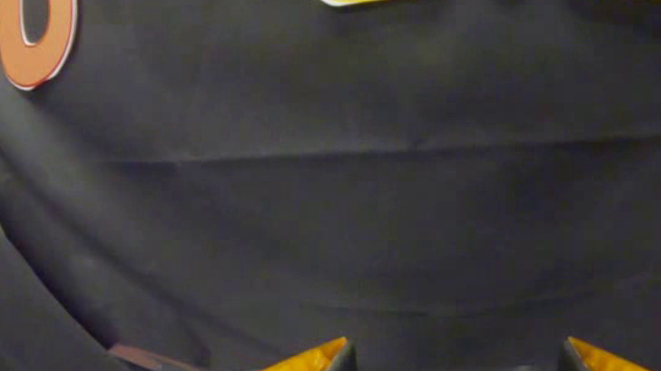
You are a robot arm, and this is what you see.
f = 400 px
Prompt: What is the distance between the camera and pixel (146, 82)?
Response: The camera is separated from pixel (146, 82) by 16.8 inches.

Prompt: What is the distance between the camera and pixel (299, 57)?
Response: The camera is separated from pixel (299, 57) by 14.6 inches.

Prompt: What is the distance between the camera and pixel (411, 82)?
Response: The camera is separated from pixel (411, 82) by 14.0 inches.

Prompt: What is the distance between the camera and pixel (215, 180)?
Response: The camera is separated from pixel (215, 180) by 19.2 inches.

Prompt: What is the distance between the camera and pixel (363, 306)?
Response: The camera is separated from pixel (363, 306) by 22.9 inches.

Prompt: What is the distance between the camera and pixel (473, 57)?
Response: The camera is separated from pixel (473, 57) by 12.8 inches.

Prompt: Please report the distance between the lens and pixel (196, 350).
Response: Relative to the camera, pixel (196, 350) sits at a depth of 34.1 inches.

